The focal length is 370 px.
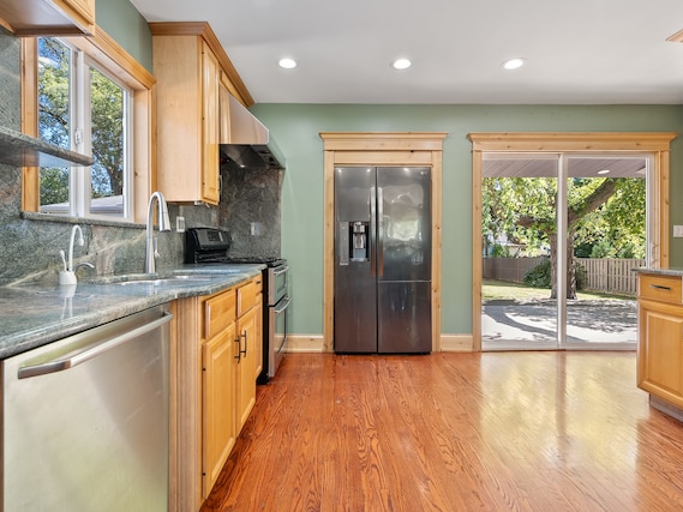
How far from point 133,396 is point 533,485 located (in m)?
1.67

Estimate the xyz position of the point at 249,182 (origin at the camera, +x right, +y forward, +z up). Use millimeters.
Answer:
(-934, 3682, 740)

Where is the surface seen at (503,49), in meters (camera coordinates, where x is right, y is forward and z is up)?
(1.19, 2.71, 1.52)

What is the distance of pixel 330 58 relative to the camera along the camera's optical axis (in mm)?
2827

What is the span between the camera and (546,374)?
9.98 feet

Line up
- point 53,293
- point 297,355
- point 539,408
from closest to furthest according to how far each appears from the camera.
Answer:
point 53,293 < point 539,408 < point 297,355

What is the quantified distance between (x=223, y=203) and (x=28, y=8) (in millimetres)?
2478

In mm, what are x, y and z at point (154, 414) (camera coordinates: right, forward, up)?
(-597, 1158, -505)

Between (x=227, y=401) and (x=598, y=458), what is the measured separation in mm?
1829

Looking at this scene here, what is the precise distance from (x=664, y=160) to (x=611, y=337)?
189cm

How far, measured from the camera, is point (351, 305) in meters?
3.57

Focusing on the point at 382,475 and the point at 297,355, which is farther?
the point at 297,355

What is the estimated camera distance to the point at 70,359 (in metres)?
0.76

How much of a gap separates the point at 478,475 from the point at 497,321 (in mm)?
2742

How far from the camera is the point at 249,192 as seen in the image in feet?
12.1

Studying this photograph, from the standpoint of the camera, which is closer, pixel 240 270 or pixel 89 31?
pixel 89 31

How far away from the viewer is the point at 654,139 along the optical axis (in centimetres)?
372

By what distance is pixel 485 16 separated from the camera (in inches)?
91.4

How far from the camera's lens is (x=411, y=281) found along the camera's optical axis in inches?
140

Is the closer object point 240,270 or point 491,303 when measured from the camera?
point 240,270

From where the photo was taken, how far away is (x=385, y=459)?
5.91 ft

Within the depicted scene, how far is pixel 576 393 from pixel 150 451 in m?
2.75

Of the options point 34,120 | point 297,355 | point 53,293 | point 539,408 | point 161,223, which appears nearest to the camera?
point 53,293
